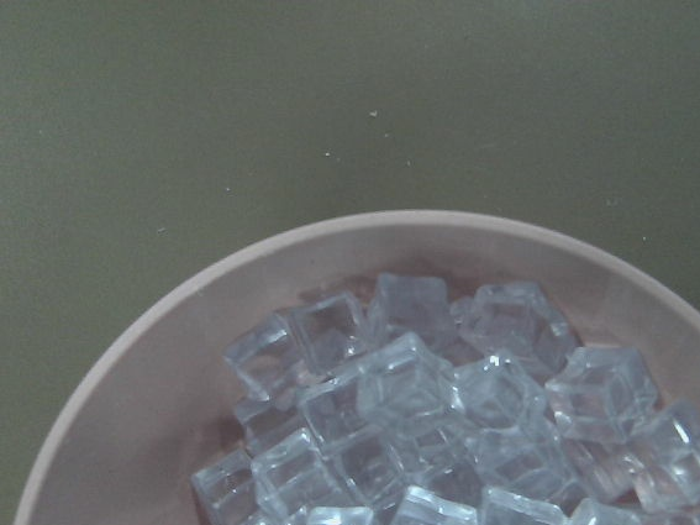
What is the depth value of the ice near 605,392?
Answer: Close to 0.17 meters.
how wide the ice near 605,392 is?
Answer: It's about 0.03 meters across.
